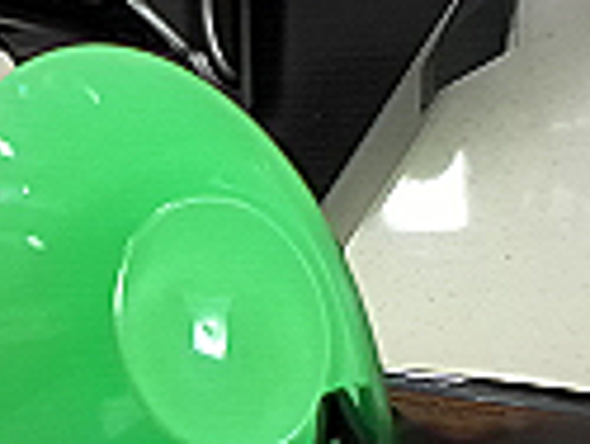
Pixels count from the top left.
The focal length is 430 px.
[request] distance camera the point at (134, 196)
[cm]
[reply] 17.7 centimetres.
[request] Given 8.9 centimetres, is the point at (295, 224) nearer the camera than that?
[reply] No.
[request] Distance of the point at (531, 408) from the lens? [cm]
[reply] 73.4 centimetres.
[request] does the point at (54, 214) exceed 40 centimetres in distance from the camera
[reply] No.
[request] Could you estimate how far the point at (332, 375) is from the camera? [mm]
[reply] 141 millimetres.
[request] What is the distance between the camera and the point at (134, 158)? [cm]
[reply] 16.3 centimetres.
